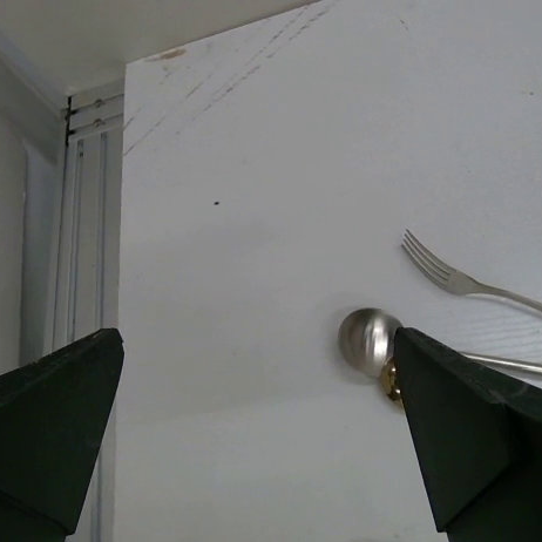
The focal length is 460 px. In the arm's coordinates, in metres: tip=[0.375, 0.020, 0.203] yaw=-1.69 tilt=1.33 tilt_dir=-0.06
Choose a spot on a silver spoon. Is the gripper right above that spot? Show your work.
Silver spoon: pixel (368, 329)
Where the gripper would land: (335, 422)
Error right in the image ≈ 0.031 m
Error up in the image ≈ 0.056 m
Image right, in the arm's axes = (cos(yaw), sin(yaw)) = (cos(-1.69), sin(-1.69)) = (-0.119, -0.993)
Image up, in the arm's axes = (-sin(yaw), cos(yaw)) = (0.993, -0.119)
Move = error right × image right + error up × image up = 0.031 × (-0.119, -0.993) + 0.056 × (0.993, -0.119) = (0.052, -0.037) m
Goal = tip + move = (0.375, 0.020) + (0.052, -0.037) = (0.427, -0.017) m
Length of the move = √(0.052² + (-0.037)²) = 0.064 m
Lined up (within 0.02 m)? 0.064 ≥ 0.02, so no
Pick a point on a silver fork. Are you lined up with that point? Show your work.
Silver fork: pixel (452, 280)
Where the gripper would land: (335, 422)
Error right in the image ≈ 0.092 m
Error up in the image ≈ 0.092 m
Image right, in the arm's axes = (cos(yaw), sin(yaw)) = (cos(-1.69), sin(-1.69)) = (-0.119, -0.993)
Image up, in the arm's axes = (-sin(yaw), cos(yaw)) = (0.993, -0.119)
Move = error right × image right + error up × image up = 0.092 × (-0.119, -0.993) + 0.092 × (0.993, -0.119) = (0.080, -0.102) m
Goal = tip + move = (0.375, 0.020) + (0.080, -0.102) = (0.455, -0.082) m
Length of the move = √(0.080² + (-0.102)²) = 0.130 m
Lined up (within 0.02 m)? 0.130 ≥ 0.02, so no
